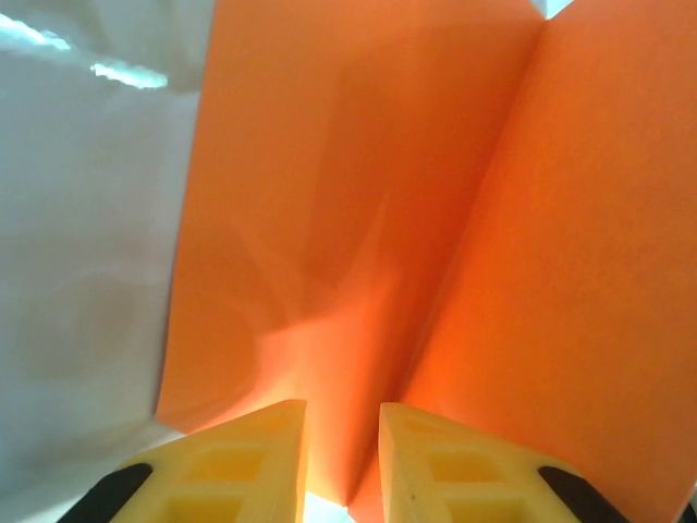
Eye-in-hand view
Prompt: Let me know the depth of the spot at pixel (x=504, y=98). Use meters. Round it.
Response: 0.11 m

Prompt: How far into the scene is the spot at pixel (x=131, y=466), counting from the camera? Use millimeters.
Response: 64 mm

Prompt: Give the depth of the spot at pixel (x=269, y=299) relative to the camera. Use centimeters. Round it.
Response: 9 cm

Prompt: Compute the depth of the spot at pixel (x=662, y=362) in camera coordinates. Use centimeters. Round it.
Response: 6 cm

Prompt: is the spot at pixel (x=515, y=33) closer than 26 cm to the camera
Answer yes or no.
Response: yes

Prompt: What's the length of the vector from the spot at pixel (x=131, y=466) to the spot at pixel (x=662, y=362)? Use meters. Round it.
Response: 0.08 m

